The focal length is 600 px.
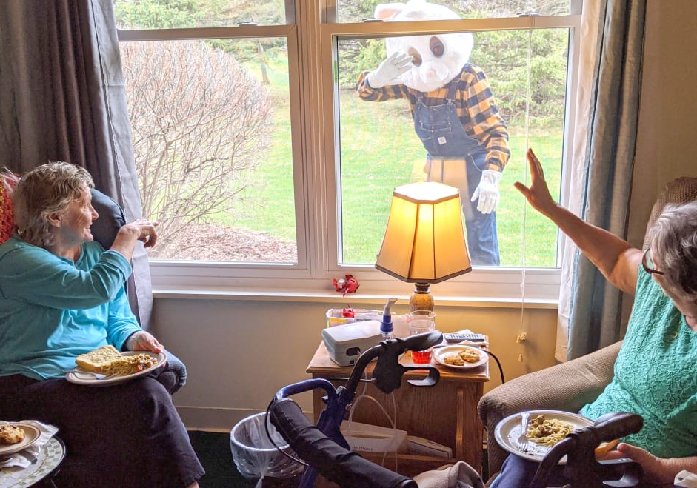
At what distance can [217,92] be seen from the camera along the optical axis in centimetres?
238

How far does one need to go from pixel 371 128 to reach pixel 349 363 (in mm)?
962

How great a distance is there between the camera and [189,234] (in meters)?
2.55

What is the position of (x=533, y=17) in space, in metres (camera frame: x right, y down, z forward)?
(0.66, -0.81, 2.14)

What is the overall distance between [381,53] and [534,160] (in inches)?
30.5

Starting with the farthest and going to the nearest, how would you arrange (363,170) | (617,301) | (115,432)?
(363,170) > (617,301) > (115,432)

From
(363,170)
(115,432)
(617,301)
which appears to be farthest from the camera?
(363,170)

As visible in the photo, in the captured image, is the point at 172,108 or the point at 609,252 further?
the point at 172,108

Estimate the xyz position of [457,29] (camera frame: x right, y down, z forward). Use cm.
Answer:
(40, -78, 218)

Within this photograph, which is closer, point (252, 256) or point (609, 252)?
point (609, 252)

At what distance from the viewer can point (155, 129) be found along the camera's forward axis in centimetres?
245

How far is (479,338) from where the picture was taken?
206 centimetres

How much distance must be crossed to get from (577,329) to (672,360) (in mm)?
611

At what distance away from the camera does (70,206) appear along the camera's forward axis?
187 centimetres

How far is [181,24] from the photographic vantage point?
7.69 feet

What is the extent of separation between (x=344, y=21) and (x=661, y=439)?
5.67ft

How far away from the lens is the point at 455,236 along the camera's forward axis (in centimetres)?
190

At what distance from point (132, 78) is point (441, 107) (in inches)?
48.9

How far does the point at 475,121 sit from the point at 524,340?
0.85 metres

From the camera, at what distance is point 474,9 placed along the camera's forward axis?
2.18 m

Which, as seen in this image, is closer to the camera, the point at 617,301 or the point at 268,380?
the point at 617,301

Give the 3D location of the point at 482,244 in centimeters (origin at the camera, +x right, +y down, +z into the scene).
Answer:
(53, 0, 238)

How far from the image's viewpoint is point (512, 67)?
2.21 meters
